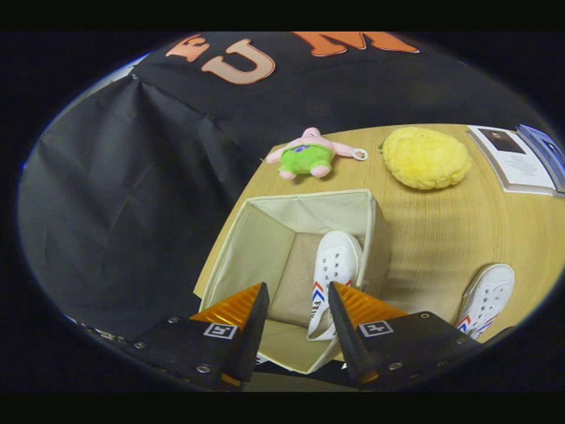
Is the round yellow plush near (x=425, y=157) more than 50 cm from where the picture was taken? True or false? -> false
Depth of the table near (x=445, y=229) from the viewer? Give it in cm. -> Estimated at 23.3 cm.
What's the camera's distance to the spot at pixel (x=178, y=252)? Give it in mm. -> Estimated at 931 mm.
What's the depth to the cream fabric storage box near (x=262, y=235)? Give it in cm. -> Approximately 32.4 cm.
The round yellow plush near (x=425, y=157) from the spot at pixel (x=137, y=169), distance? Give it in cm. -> It's about 105.8 cm.
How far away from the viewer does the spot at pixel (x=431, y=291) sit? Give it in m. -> 0.197 m.
